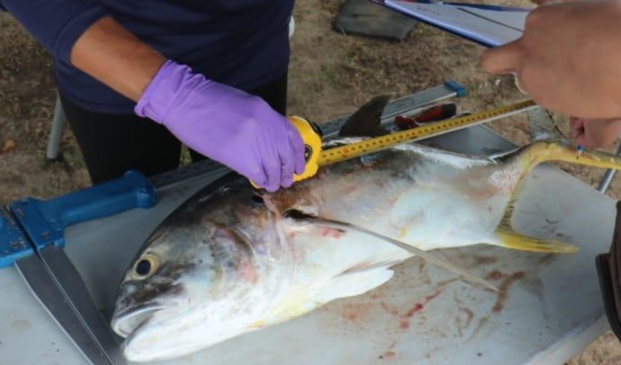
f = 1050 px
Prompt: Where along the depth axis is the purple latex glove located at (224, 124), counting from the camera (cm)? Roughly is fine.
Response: 108 centimetres.

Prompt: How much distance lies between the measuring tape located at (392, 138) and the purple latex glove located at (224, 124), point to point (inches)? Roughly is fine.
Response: 8 inches.

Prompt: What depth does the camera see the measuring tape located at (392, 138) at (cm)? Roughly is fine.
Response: 117 centimetres.

